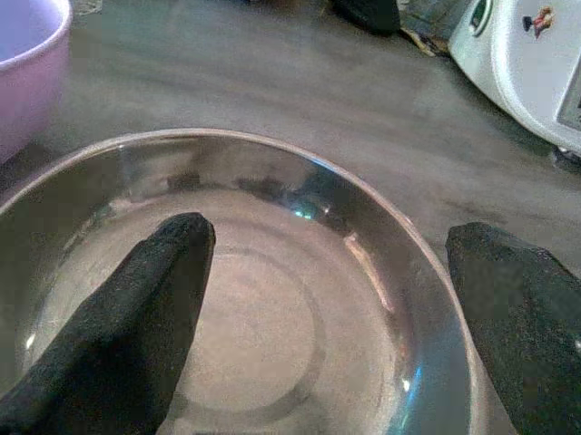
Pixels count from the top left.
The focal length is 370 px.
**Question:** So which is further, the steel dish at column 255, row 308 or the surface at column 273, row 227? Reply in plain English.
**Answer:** The more distant is the surface at column 273, row 227.

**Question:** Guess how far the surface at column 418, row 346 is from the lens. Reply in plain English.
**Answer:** The depth is 0.140 m.

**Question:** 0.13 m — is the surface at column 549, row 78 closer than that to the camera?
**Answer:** No

